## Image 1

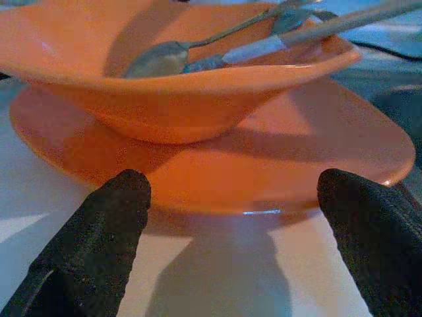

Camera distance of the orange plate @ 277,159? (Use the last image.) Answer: ~142 millimeters
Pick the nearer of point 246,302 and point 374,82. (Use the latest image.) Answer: point 246,302
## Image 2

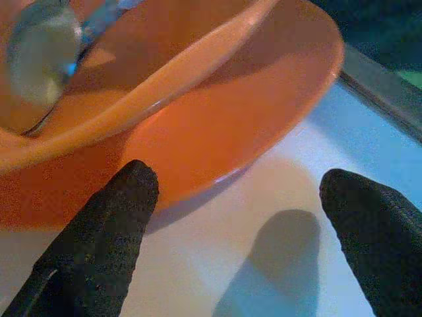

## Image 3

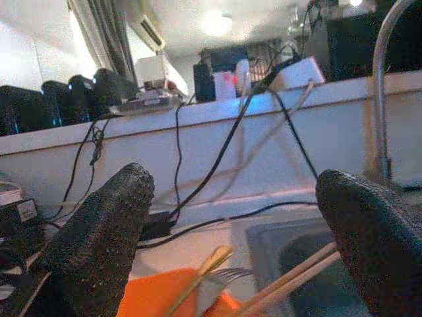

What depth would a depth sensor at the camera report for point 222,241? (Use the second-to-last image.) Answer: ~104 millimeters
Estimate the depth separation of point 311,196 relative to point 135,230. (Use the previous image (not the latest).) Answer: ~33 millimeters
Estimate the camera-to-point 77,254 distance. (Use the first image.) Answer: ~58 millimeters
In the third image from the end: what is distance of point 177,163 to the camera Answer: ~132 millimeters
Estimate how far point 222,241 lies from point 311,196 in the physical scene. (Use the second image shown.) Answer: ~43 millimeters
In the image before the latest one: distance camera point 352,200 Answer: ~83 millimeters
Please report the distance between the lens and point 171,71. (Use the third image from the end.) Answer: ~161 millimeters
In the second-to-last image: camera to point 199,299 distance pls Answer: ~93 millimeters
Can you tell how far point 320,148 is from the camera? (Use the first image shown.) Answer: ~153 millimeters
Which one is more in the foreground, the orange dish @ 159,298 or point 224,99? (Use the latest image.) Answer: the orange dish @ 159,298
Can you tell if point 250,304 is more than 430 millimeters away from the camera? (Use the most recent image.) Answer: nope
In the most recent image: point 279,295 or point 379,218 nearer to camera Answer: point 379,218
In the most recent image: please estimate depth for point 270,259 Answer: ~389 millimeters
